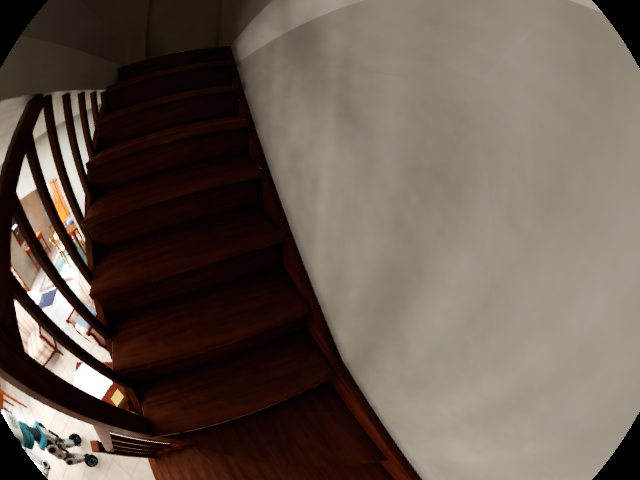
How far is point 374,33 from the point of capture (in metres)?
0.25

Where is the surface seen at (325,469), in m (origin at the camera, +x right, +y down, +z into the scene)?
(0.026, 1.094, 0.629)

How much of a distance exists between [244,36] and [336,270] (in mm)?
1310

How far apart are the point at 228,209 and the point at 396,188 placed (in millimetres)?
766

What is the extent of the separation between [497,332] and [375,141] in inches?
14.45

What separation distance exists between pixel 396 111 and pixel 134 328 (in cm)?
105.1

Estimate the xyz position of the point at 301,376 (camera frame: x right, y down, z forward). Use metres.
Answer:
(-0.072, 0.529, 0.733)

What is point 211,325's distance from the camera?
67.7 centimetres

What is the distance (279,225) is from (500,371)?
2.669 ft

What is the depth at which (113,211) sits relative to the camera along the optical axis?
571 mm

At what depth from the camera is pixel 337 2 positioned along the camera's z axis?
0.27 metres

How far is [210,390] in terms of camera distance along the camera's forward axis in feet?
2.06

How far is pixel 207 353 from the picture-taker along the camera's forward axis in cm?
67.3

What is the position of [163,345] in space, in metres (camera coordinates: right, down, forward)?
(-0.555, 0.374, 0.573)

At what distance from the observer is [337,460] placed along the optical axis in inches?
22.49

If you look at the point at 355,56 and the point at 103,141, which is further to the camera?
the point at 103,141

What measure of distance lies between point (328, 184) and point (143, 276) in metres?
0.69

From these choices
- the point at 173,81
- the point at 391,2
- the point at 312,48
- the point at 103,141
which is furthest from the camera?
the point at 173,81

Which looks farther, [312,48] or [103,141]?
[103,141]

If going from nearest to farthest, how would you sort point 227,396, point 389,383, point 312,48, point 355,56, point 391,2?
point 391,2 < point 355,56 < point 312,48 < point 389,383 < point 227,396

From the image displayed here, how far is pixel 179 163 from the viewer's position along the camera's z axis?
841 millimetres

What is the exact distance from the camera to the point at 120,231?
64.5cm

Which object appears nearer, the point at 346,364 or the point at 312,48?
the point at 312,48
